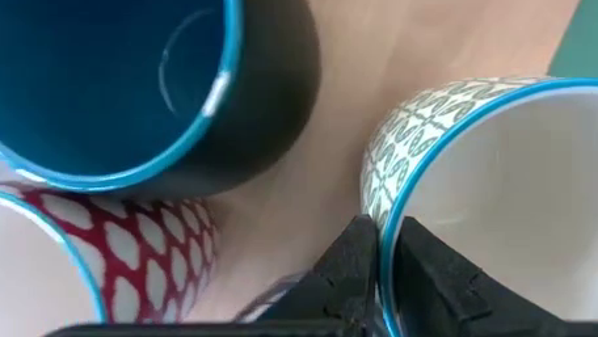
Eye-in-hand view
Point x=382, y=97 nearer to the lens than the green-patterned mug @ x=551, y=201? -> no
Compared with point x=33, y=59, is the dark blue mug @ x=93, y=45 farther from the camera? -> yes
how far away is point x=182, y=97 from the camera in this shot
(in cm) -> 20.8 centimetres
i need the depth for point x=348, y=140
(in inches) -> 7.9 inches
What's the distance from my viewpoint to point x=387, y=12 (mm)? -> 191 millimetres
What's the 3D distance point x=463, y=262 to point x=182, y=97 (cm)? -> 16.6 centimetres
